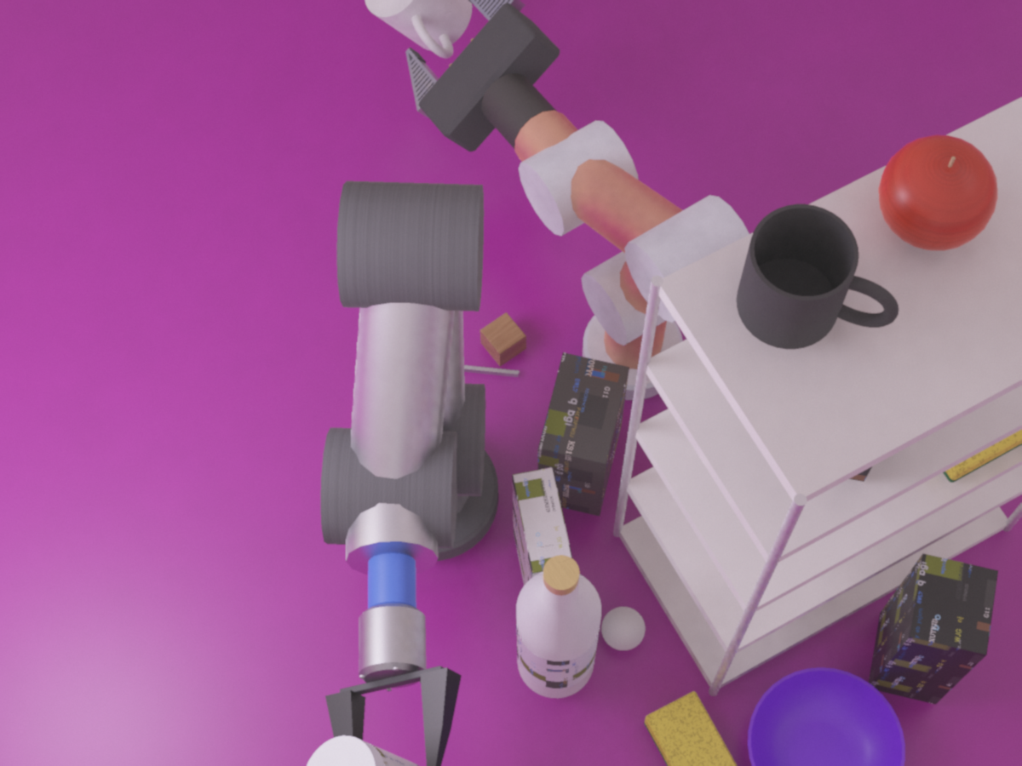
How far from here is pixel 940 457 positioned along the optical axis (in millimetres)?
1282

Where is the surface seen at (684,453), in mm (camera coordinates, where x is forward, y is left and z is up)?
(1435, -148, -60)

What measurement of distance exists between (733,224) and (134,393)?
2.289 ft

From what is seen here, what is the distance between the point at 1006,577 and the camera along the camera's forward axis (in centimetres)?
169.4

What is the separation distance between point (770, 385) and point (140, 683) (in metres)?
0.80

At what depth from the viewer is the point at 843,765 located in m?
1.62

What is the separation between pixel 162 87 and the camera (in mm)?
1933

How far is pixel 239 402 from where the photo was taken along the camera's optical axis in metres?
1.78

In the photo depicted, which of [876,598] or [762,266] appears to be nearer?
[762,266]

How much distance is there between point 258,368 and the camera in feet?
5.88

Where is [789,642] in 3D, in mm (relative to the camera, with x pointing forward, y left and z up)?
(1654, -274, -256)

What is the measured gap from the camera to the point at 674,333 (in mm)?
1766

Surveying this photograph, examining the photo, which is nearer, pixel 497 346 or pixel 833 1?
pixel 497 346

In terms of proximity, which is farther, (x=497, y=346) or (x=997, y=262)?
(x=497, y=346)

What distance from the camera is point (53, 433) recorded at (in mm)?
1765

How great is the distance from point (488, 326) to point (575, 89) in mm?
333

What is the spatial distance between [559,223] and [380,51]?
1.516ft

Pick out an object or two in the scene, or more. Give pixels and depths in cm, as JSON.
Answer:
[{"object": "box", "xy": [933, 629], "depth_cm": 146.9}]
